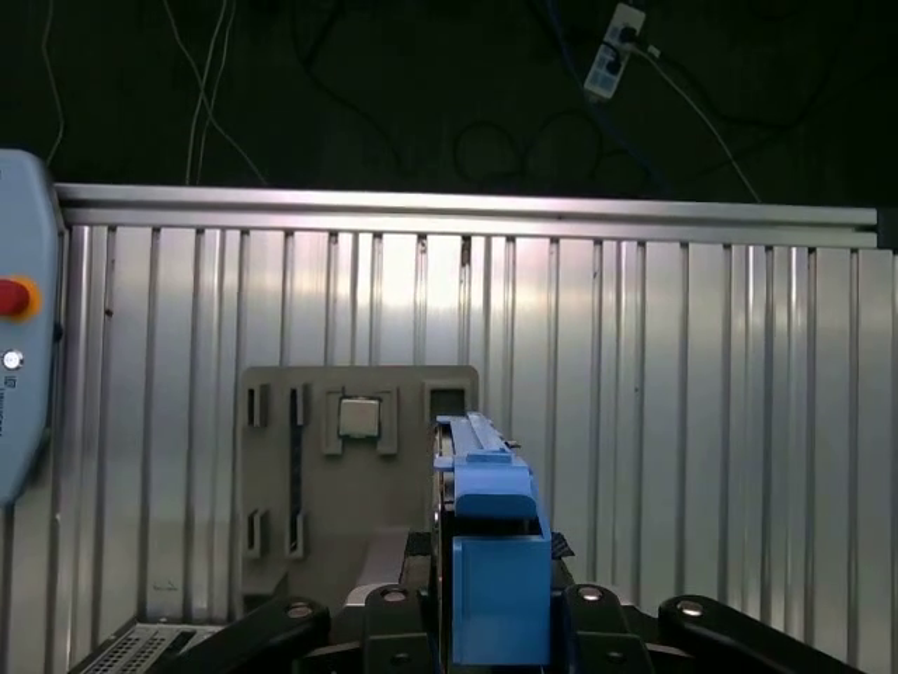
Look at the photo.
How wide is the small square chip, for grasping purposes? (in centimetres) Round it.
Answer:
3
From the camera's point of view, which is nearer: the small square chip or the blue carrier?
Answer:
blue carrier
Tell me the distance between the camera and the grey fixture plate. (in centimetres) Round it.
Answer:
49
